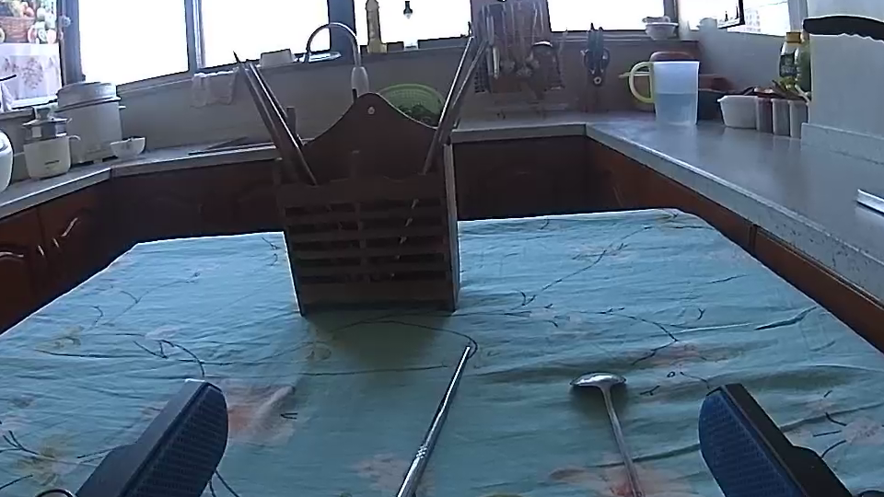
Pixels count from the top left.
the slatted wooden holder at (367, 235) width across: 14.9cm.
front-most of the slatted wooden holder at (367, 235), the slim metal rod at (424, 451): The slim metal rod.
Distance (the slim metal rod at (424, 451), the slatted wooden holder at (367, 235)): 22.0cm.
